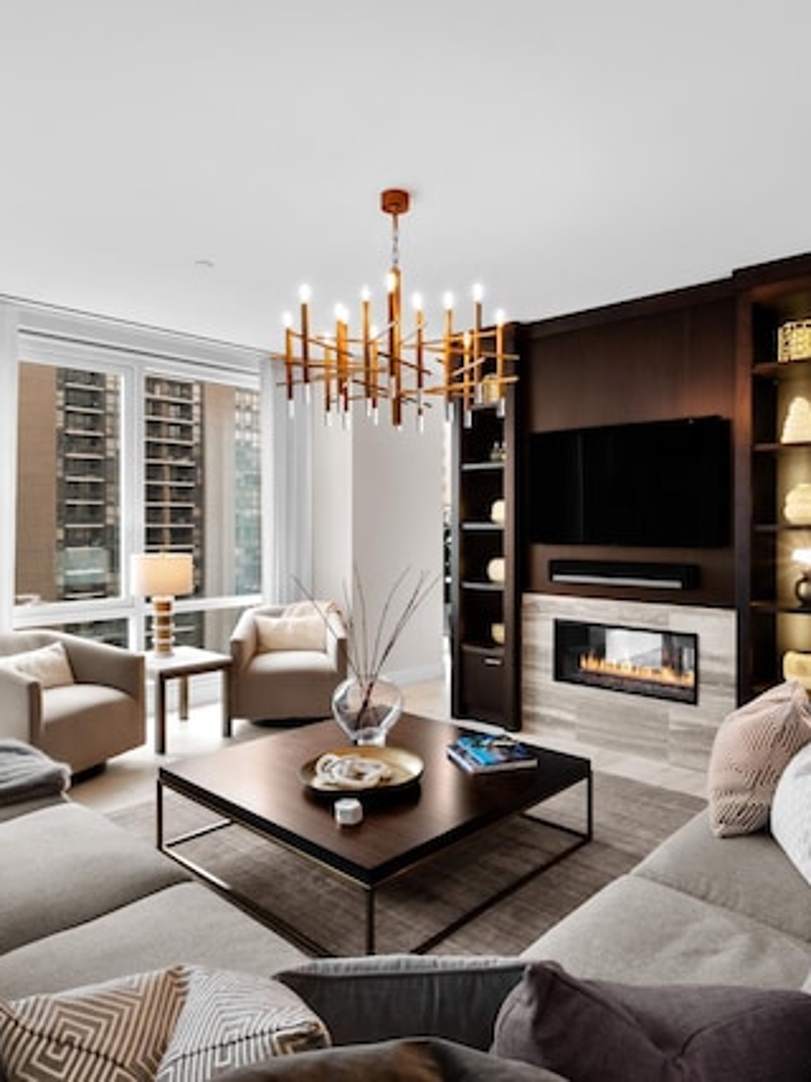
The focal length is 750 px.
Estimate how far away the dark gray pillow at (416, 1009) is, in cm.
93.1
